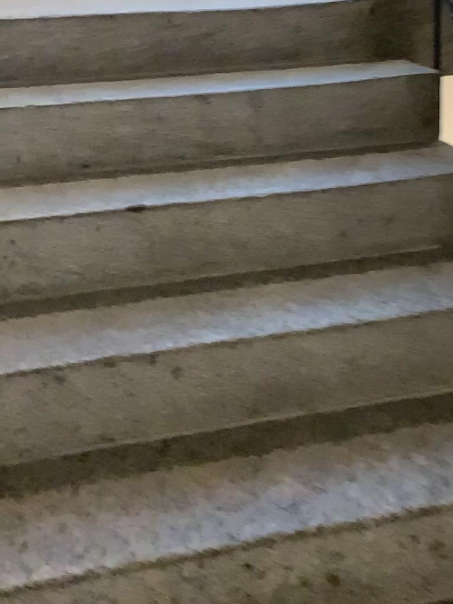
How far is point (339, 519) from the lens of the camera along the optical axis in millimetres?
1304

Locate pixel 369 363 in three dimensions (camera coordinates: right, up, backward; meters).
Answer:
(0.24, -0.10, -1.57)

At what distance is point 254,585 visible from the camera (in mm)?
1314

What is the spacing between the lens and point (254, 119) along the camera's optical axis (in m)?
1.99

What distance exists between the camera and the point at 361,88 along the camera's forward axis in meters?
2.03

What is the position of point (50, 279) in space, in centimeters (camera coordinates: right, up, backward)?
(-31, 4, -172)

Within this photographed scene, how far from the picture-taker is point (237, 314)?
159 centimetres

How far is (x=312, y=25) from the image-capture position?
2231mm

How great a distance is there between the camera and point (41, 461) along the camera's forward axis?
1502mm

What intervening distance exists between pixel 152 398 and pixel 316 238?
477mm

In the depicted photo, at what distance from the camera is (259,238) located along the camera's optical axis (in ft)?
5.83

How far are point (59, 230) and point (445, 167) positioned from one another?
75 centimetres

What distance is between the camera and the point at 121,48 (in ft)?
7.09

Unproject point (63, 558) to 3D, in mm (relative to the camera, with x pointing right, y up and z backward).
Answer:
(-205, -324, -1270)

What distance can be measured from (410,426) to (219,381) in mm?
311
